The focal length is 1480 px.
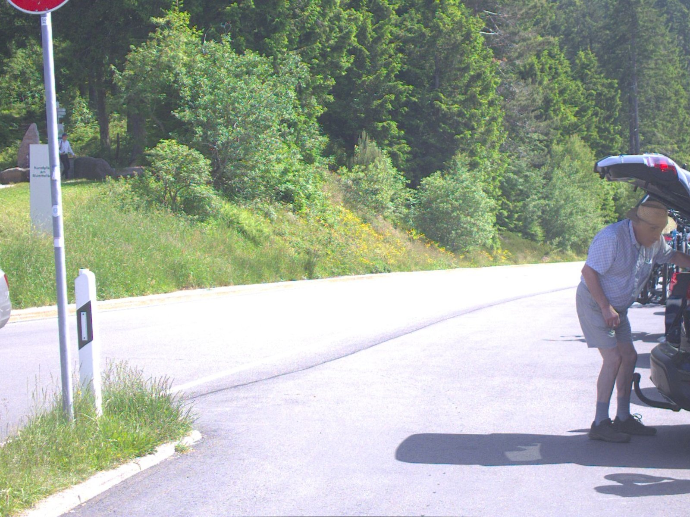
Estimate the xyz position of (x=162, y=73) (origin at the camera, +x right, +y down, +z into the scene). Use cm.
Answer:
(-648, -652, 5248)

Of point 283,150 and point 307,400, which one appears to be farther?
point 283,150

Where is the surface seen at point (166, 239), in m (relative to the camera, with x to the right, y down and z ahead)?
(-4.97, -0.51, 41.00)

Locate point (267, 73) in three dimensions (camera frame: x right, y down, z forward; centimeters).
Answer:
(-273, -646, 5181)

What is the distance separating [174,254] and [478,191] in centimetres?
3369

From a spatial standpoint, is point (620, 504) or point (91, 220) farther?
point (91, 220)

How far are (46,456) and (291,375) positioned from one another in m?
6.25

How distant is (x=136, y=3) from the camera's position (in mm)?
63884

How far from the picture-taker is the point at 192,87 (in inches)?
2055

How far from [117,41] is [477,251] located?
20500 mm

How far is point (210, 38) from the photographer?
179 ft

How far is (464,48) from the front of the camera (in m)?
79.9

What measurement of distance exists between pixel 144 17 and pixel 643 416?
55.9 metres

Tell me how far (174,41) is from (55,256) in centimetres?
2758

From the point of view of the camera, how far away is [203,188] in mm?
46777

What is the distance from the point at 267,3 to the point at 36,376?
46.4 m

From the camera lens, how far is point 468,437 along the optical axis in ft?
34.4

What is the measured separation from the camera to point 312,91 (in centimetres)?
6119

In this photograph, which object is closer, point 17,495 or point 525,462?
point 17,495

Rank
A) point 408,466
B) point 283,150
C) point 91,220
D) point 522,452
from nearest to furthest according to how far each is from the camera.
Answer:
point 408,466 < point 522,452 < point 91,220 < point 283,150

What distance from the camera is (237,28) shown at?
2378 inches

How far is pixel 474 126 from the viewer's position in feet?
257

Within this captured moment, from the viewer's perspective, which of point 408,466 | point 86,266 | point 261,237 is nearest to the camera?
point 408,466
